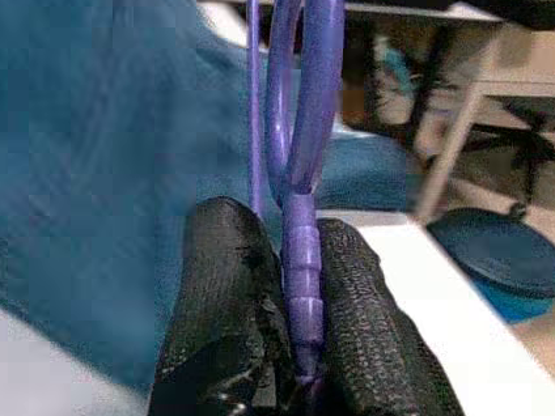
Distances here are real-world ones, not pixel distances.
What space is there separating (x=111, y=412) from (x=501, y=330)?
0.177m

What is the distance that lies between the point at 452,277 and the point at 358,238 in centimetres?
20.8

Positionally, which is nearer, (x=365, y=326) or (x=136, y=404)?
(x=365, y=326)

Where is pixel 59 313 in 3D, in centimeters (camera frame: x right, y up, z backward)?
(-7.7, -3.7, -18.3)

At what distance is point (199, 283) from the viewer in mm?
67

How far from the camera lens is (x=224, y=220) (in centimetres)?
7.7

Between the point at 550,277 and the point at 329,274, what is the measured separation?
3.236ft

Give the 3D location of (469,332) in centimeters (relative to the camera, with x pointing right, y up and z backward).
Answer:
(8.5, -5.6, -24.6)

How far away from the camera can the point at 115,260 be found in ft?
0.649

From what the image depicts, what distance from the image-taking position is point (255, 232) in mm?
77

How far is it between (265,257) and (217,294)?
0.012m

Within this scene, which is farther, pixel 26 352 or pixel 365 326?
pixel 26 352

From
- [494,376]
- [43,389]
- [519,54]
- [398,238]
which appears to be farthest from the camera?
[519,54]

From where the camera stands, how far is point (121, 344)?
17.8cm

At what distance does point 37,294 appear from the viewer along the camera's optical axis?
18.5 centimetres

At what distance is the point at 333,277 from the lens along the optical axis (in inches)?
2.91

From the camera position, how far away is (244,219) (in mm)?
79
